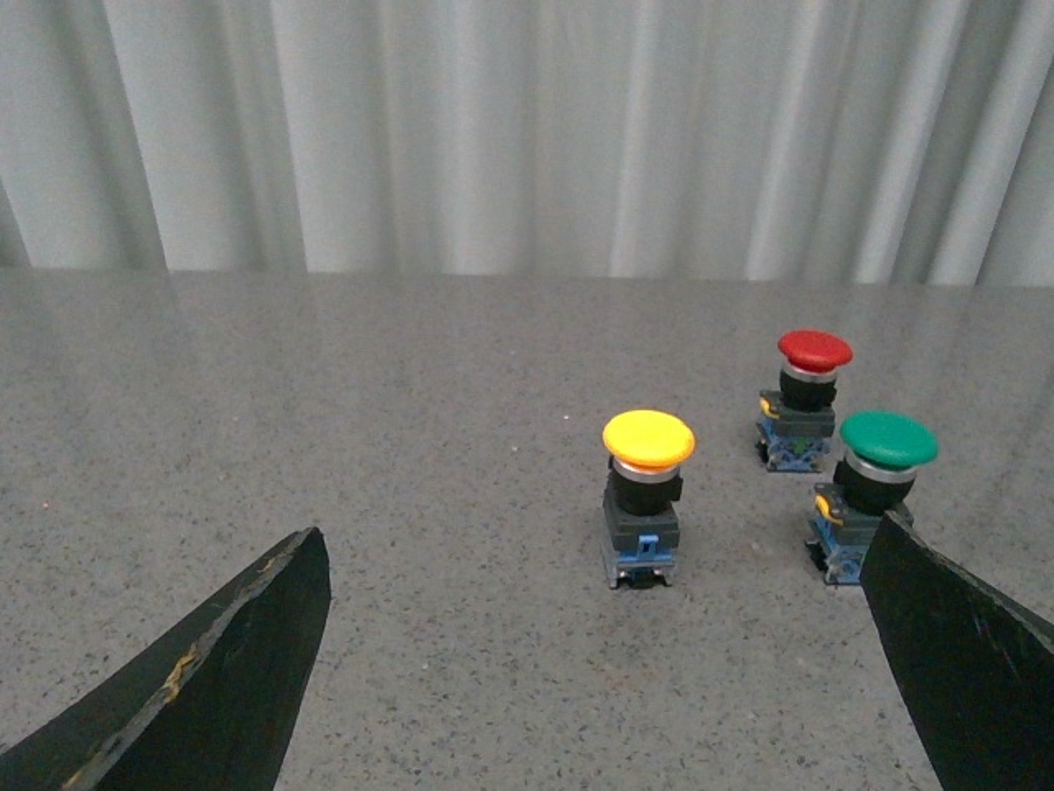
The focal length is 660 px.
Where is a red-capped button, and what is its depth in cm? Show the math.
Pixel: (817, 353)
Opposite edges: (780, 342), (850, 360)
Size in the image = sqrt((850 - 780)^2 + (360 - 342)^2) = 72 px
True size ≈ 3.7 cm
Depth = focal length * true size / size in the image = 660 * 3.7 / 72 = 33.9 cm
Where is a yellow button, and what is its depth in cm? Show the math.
Pixel: (643, 437)
Opposite edges: (603, 439), (694, 439)
Size in the image = 694 - 603 = 91 px
True size ≈ 3.7 cm
Depth = focal length * true size / size in the image = 660 * 3.7 / 91 = 26.8 cm
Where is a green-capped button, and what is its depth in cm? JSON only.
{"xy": [891, 440], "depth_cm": 27.0}
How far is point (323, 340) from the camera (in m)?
0.54
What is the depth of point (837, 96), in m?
0.61
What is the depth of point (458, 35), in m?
0.57
